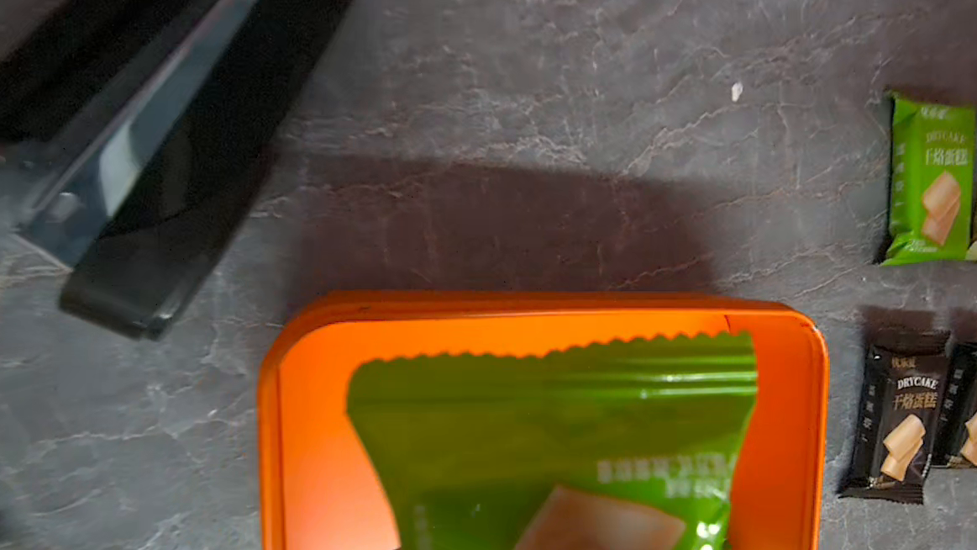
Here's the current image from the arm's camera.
Identify the one closer to the camera: the black packet located at (908, 362) or the green packet located at (555, 468). Answer: the green packet
The green packet located at (555, 468) and the black packet located at (908, 362): distance? Answer: 272 millimetres
Compute the real length of the black packet located at (908, 362). Answer: 81 millimetres
